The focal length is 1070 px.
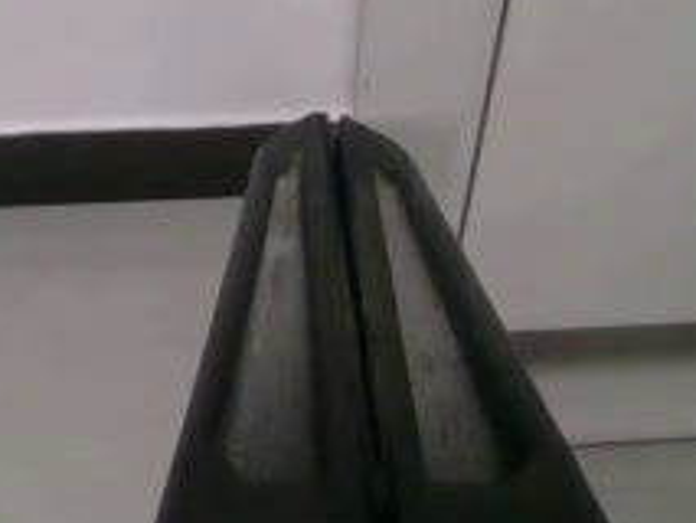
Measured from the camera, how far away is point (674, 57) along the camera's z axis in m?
0.445

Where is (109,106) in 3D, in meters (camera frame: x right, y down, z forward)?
(-0.162, -0.104, 0.694)

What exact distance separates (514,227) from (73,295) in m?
0.322

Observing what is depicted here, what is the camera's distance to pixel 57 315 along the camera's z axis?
0.681 metres

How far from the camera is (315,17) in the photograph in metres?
0.673

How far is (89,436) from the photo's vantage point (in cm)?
63.1

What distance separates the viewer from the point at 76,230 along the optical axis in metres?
0.723

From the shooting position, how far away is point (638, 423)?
668 millimetres

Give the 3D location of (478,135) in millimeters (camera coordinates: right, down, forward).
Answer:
(53, -54, 456)

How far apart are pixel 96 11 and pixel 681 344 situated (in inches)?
16.59

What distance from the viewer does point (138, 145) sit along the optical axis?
71.2cm

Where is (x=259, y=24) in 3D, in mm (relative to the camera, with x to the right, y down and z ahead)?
(-59, -152, 670)

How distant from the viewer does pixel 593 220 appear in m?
0.510

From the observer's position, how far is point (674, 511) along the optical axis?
2.129 ft
